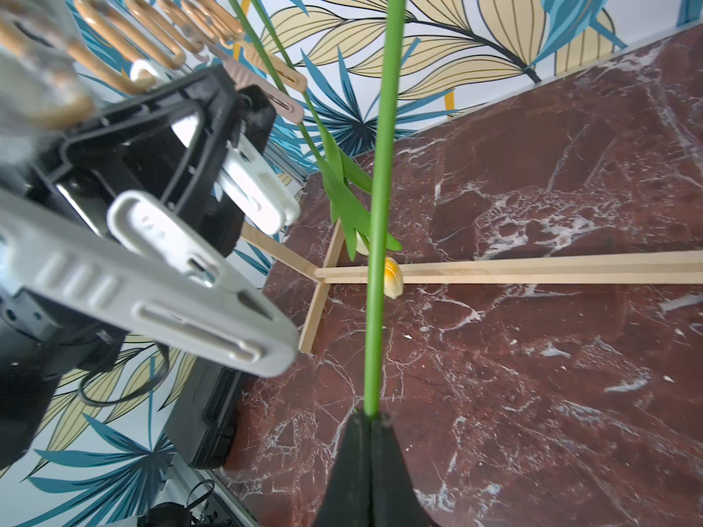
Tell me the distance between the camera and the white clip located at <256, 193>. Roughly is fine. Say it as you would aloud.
Twelve centimetres

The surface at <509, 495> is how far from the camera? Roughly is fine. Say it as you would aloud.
Twenty-eight centimetres

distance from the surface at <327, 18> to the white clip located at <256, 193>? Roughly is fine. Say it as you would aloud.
Fifty-five centimetres

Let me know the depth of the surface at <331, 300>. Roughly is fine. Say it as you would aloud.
Fifty-eight centimetres

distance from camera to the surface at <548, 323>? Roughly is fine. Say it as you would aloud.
Thirty-two centimetres

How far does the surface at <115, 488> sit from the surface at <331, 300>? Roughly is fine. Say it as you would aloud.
Fifty-eight centimetres

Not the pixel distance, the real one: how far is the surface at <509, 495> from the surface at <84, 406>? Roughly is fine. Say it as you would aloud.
Seventy-five centimetres

